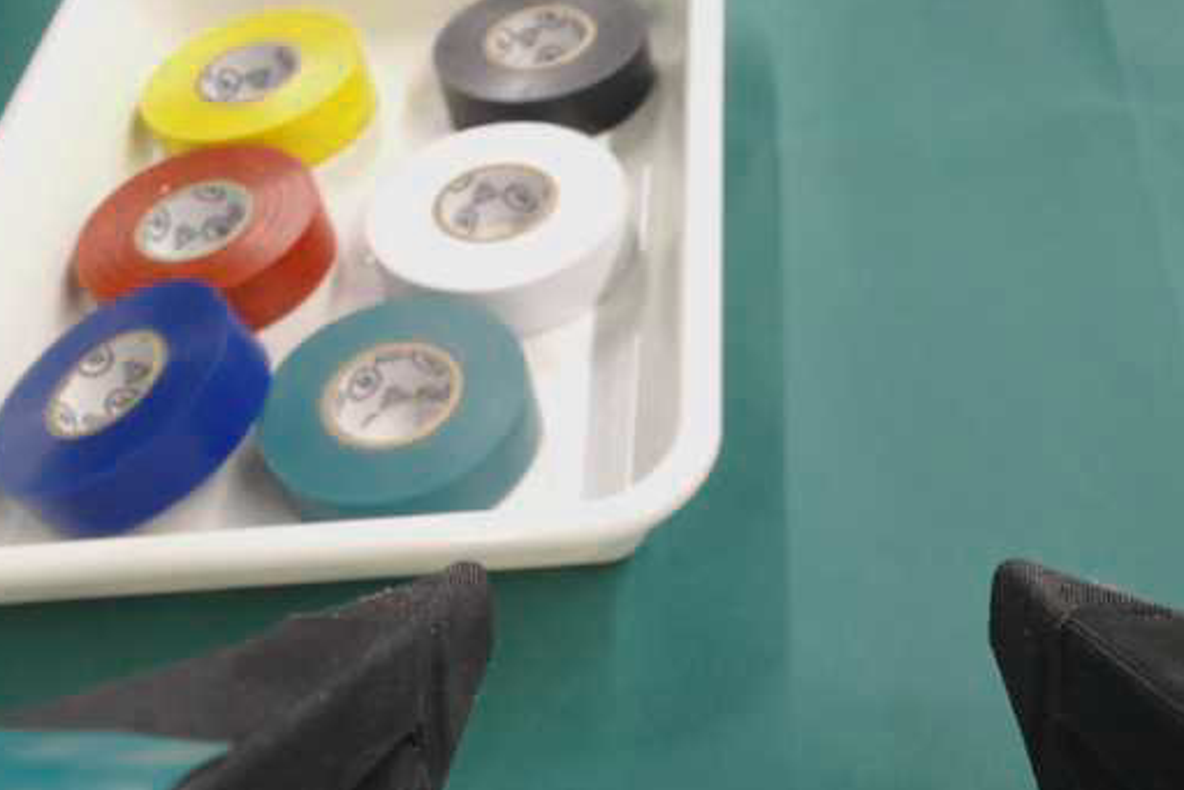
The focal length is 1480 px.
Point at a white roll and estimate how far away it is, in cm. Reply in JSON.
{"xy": [506, 216], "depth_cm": 43.4}
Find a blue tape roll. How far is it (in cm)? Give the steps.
Pixel: (149, 390)
Edges: (31, 509), (230, 310)
Size in the image = sqrt((230 - 31)^2 + (509 - 310)^2) = 281 px
Real size: about 7.1 cm
Distance from the camera = focal length * real size / size in the image = 1480 * 7.1 / 281 = 37.4 cm
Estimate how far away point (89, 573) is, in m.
0.34
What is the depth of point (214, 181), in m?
0.45
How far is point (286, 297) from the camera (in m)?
0.43
